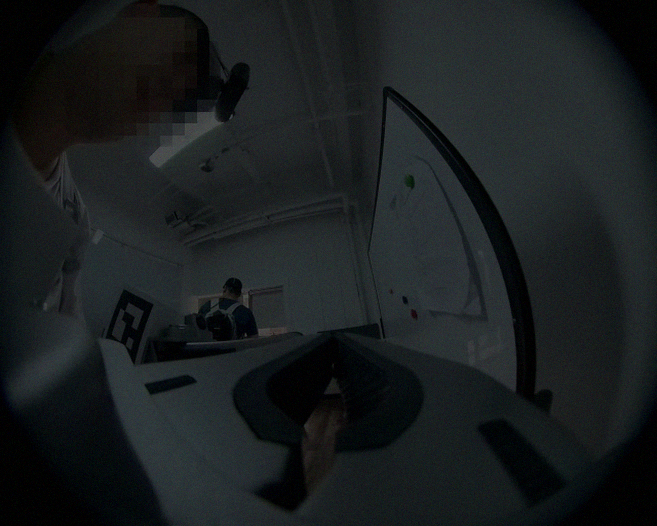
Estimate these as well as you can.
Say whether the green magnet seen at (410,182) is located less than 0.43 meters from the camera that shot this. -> Yes
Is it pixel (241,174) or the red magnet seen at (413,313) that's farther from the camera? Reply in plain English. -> Farther: pixel (241,174)
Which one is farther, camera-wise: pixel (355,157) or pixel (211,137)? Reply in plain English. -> Looks like pixel (355,157).
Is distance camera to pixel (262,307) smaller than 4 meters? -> Yes
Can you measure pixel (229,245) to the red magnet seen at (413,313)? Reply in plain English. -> Close to 3.21 meters.
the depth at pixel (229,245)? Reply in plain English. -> Looks like 2.70 meters.
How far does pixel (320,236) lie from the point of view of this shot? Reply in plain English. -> About 2.46 meters from the camera.
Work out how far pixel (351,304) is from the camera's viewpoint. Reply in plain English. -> It's 2.18 meters away.
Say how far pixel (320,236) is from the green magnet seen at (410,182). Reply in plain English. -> roughly 2.21 meters
